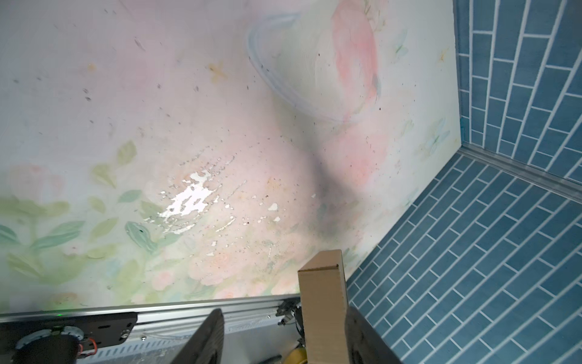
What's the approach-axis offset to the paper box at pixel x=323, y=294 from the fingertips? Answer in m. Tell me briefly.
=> 0.076 meters in the pointing direction.
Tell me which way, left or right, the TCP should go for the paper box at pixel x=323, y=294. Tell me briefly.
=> Right for the paper box at pixel x=323, y=294.
